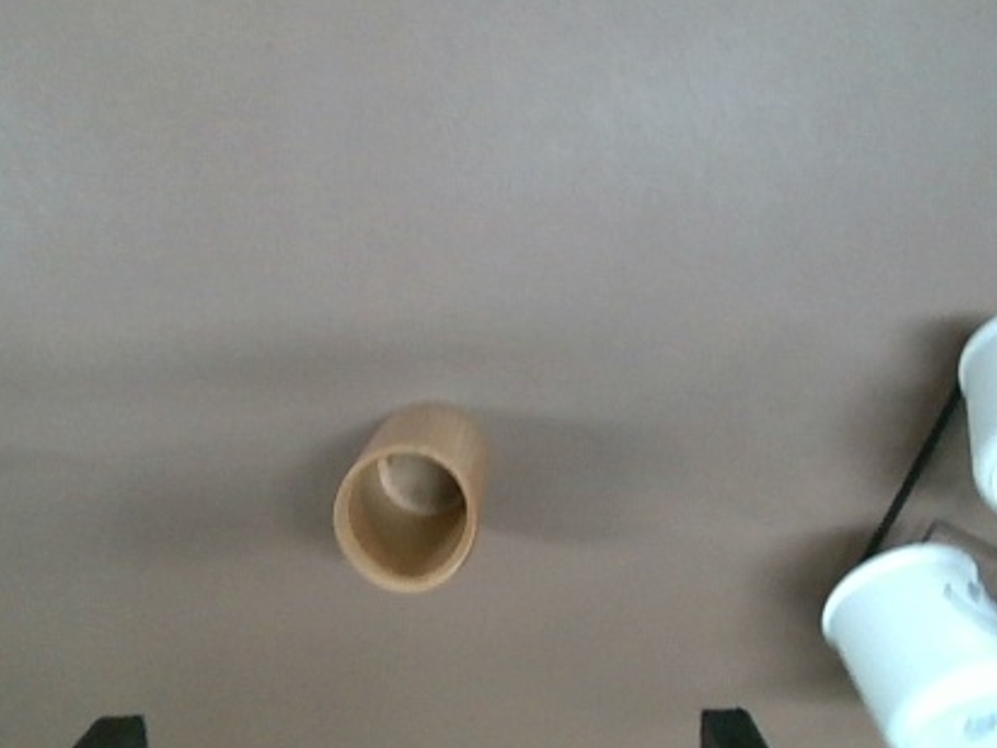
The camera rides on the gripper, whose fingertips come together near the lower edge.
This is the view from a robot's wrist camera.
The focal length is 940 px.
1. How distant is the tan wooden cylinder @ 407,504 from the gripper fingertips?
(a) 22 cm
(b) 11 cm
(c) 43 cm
c
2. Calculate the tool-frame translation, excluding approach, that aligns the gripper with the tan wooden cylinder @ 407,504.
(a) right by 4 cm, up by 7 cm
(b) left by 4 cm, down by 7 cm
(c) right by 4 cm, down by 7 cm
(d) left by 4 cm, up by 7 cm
b
